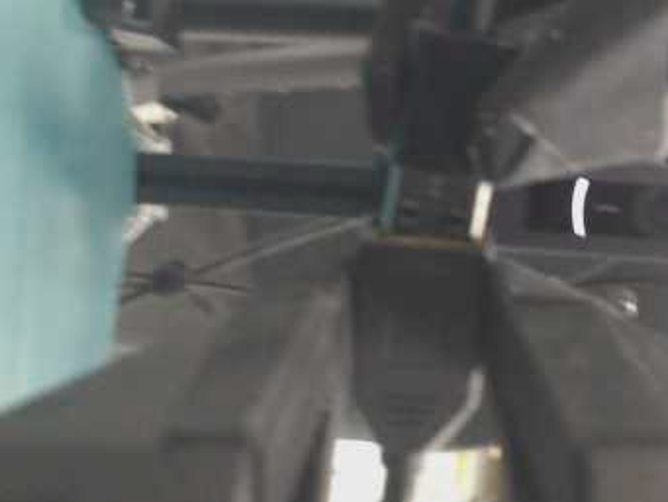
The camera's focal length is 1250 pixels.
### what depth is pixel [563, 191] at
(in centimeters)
44.3 centimeters.

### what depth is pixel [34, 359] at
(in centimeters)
43.4 centimeters.

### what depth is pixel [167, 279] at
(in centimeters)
52.8 centimeters.

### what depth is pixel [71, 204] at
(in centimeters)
45.5 centimeters.

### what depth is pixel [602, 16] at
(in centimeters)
15.5 centimeters.

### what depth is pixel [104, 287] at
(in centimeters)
49.0 centimeters.

